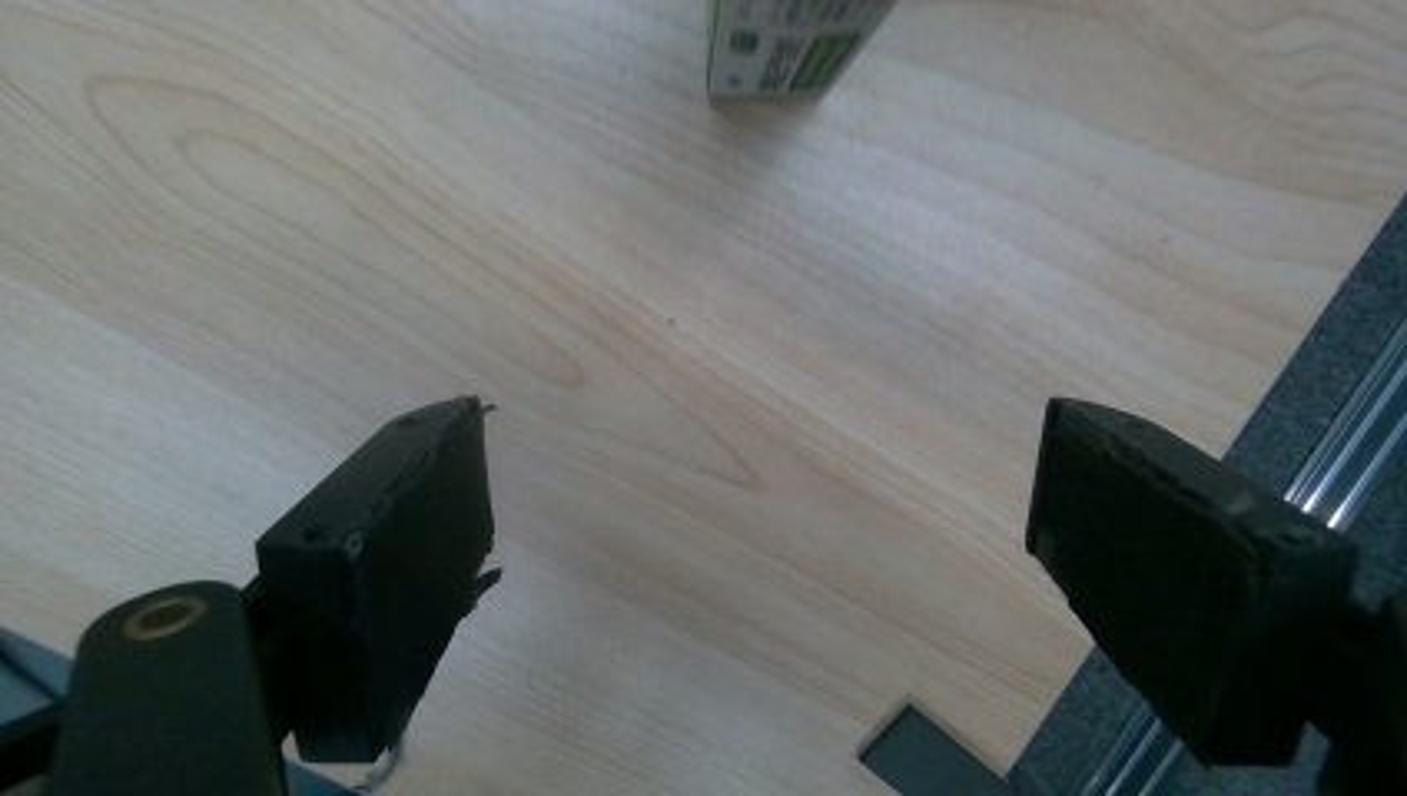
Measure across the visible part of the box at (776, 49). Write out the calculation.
Real span ≈ 2.8 cm
Endpoints: (708, 49), (861, 49)
Apparent span = 861 − 708 = 153 px
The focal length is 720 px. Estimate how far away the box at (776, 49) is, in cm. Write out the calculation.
Distance from the camera = focal length × real span / apparent span = 720 × 2.8 / 153 = 13.2 cm
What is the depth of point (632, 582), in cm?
18.0
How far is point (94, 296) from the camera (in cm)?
16.3
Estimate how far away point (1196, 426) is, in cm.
18.1
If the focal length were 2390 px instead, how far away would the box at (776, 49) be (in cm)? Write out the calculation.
Distance from the camera = focal length × real span / apparent span = 2390 × 2.8 / 153 = 43.7 cm
